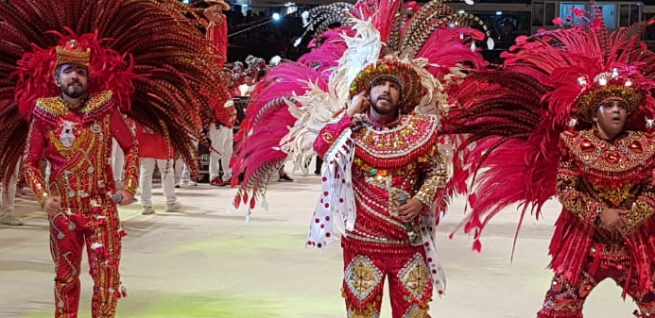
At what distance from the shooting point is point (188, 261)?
27.9 ft

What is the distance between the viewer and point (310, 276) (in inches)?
311

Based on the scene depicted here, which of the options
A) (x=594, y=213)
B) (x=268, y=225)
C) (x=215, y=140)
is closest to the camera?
(x=594, y=213)

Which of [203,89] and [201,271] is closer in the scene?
[203,89]

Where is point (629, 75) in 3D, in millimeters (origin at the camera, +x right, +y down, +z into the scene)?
(1355, -378, 4801)

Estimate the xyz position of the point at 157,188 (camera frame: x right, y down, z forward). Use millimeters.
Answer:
(-2188, 378, 14073)

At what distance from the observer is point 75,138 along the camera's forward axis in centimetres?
538

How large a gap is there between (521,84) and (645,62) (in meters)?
0.62

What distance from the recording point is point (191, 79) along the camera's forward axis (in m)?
5.89

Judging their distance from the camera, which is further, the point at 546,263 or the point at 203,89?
the point at 546,263

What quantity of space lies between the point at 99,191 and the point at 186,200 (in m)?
7.16

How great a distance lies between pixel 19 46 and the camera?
18.8 ft

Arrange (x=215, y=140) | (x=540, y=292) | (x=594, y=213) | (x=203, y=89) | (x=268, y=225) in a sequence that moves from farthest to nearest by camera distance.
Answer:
(x=215, y=140) > (x=268, y=225) > (x=540, y=292) > (x=203, y=89) > (x=594, y=213)

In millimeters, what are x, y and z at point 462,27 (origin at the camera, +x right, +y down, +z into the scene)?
(675, -656, 5375)

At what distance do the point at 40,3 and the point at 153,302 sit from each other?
2210mm

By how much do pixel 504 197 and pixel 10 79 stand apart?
8.56 ft

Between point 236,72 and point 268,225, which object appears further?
point 236,72

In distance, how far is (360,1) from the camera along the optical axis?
5100 millimetres

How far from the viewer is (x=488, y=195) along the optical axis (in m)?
5.17

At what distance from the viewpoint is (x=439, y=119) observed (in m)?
4.83

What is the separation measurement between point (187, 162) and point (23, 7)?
3.85ft

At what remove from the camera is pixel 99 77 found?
5475mm

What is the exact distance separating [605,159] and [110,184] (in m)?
2.48
